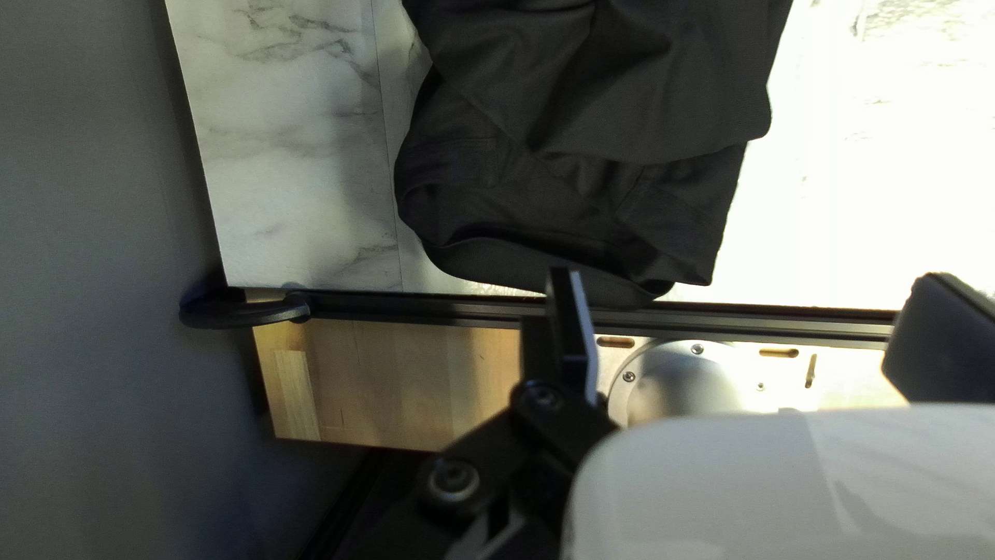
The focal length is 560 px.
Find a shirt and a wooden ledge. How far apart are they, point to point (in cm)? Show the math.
Shirt: pixel (591, 135), depth ≈ 33.6 cm
Wooden ledge: pixel (415, 383), depth ≈ 49.3 cm
Gap across the image ≈ 21.7 cm
Depth gap = 49.3 − 33.6 = 15.7 cm
Total distance = √(gap across the image² + depth gap²) = √(21.7² + 15.7²) = 26.8 cm
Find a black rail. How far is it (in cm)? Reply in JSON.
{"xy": [415, 309], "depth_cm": 44.3}
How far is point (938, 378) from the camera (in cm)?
13.0
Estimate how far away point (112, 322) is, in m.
0.400
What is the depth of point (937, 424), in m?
0.075
